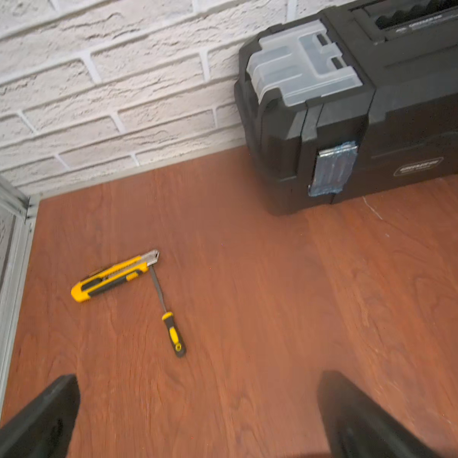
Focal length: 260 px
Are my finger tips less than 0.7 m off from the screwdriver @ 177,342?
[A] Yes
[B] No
A
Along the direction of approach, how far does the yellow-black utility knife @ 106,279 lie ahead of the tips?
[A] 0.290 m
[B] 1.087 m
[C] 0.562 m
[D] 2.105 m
A
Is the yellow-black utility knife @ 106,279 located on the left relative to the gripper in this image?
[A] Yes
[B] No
A
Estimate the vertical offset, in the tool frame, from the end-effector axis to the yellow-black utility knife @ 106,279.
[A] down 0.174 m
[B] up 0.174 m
A
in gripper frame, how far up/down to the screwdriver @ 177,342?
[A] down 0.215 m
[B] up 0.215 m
A
